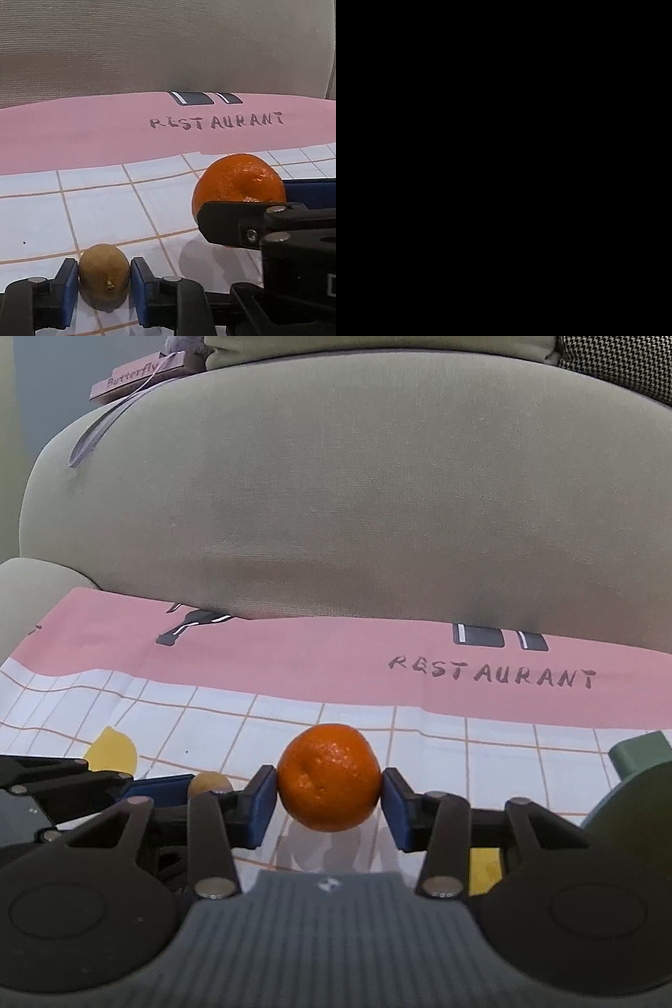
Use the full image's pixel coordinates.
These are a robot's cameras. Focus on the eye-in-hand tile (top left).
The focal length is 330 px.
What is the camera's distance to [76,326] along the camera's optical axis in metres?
0.140

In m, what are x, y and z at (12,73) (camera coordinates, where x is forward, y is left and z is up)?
(0.291, 0.150, 0.097)

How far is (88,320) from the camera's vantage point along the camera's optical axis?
0.473 feet

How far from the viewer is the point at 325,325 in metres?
0.070

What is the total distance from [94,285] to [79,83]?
0.240 metres

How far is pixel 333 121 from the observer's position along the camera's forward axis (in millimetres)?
400

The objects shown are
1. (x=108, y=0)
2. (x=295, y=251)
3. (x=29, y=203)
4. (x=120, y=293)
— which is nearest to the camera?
(x=295, y=251)

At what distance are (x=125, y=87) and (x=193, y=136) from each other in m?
0.104

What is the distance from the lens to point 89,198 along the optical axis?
0.208m

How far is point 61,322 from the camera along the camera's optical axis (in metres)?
0.091

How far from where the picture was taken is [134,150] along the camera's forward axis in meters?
0.258

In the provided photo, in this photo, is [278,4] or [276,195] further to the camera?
[278,4]

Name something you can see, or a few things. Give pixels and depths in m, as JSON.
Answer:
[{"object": "small brown fruit", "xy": [105, 282], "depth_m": 0.138}, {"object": "checked cloth", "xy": [27, 211], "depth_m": 0.187}]

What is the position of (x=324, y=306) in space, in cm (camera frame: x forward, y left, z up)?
(7.0, -4.1, -3.3)

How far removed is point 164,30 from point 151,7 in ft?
0.100

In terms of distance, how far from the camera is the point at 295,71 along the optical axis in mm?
445

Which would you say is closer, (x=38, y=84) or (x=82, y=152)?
(x=82, y=152)

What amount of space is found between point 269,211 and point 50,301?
7.8 cm
